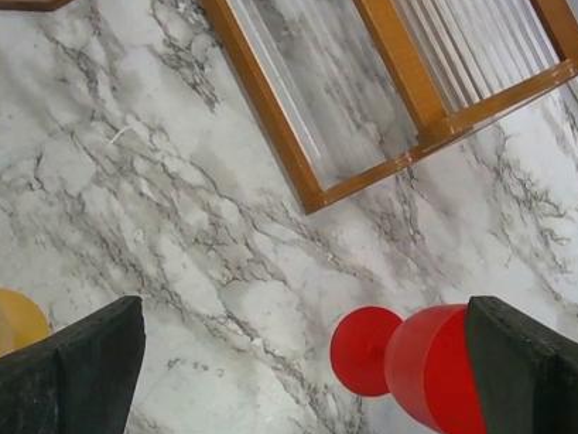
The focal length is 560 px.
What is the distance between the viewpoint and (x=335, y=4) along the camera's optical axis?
0.50 meters

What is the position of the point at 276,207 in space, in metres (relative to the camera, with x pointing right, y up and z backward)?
(-0.010, 0.008, -0.461)

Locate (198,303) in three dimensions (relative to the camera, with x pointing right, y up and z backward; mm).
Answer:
(-69, -67, -433)

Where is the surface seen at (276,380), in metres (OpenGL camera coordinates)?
(-0.010, -0.129, -0.437)

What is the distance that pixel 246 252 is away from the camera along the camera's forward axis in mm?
449

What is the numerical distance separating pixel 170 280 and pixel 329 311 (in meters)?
0.13

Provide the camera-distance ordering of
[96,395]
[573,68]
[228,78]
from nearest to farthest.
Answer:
[96,395] → [573,68] → [228,78]

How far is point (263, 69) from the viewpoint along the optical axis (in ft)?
1.57

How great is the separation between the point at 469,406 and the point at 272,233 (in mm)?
216

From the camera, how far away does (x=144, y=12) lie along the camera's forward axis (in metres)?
0.46

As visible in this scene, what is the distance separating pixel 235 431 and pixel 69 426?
34.1 centimetres

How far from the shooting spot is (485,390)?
12.8 centimetres

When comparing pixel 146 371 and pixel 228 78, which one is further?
pixel 228 78

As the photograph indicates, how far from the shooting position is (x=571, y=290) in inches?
20.37

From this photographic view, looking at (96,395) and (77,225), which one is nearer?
(96,395)

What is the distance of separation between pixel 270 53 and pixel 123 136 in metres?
0.14

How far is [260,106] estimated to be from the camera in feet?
1.49

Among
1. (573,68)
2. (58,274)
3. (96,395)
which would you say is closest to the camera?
(96,395)

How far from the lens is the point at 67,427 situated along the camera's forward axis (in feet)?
0.34

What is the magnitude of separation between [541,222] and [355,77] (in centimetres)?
22.7

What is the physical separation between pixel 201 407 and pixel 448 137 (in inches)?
10.54

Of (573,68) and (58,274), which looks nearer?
(573,68)

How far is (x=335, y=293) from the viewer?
0.46 m
